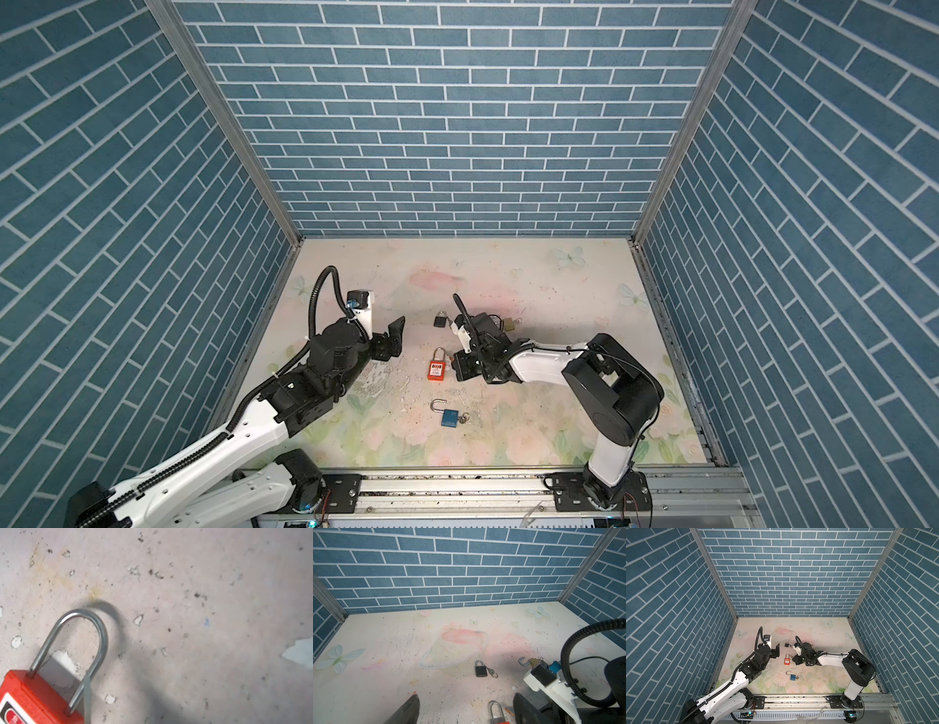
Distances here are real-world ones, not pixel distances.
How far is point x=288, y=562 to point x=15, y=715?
12.1 centimeters
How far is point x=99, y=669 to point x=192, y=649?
4.1 centimeters
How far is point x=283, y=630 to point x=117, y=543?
7.6 centimeters
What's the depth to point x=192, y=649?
11.3 centimeters
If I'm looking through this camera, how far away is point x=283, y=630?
10.8 centimeters
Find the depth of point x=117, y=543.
12.8 centimeters
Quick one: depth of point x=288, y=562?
11.2 centimeters
